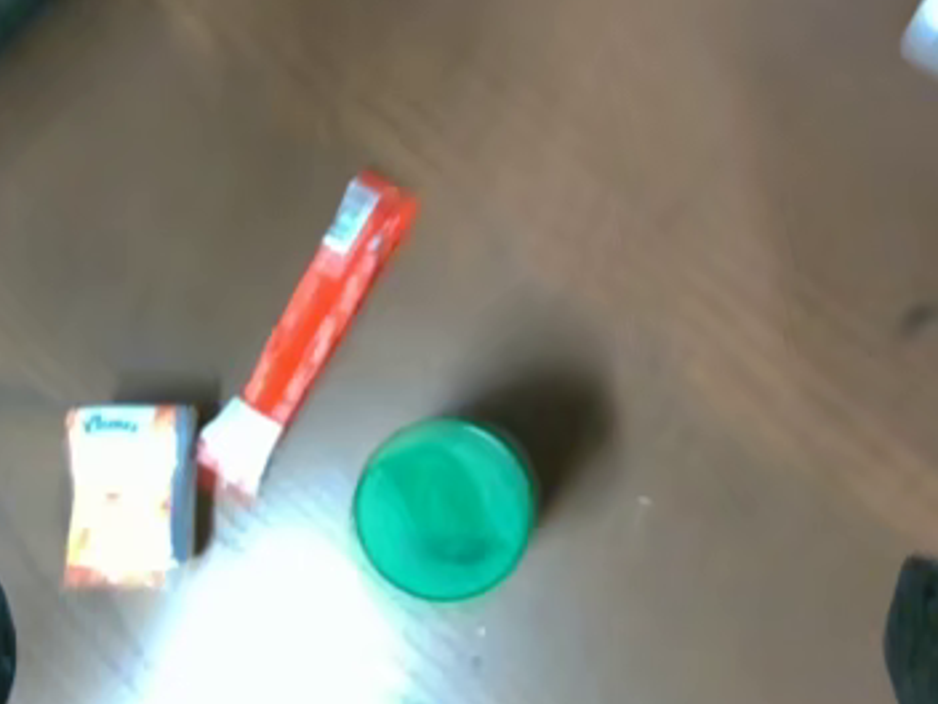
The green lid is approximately 6.5 cm in width.
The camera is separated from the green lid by 31.1 cm.
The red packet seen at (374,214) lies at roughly 40.7 cm from the camera.
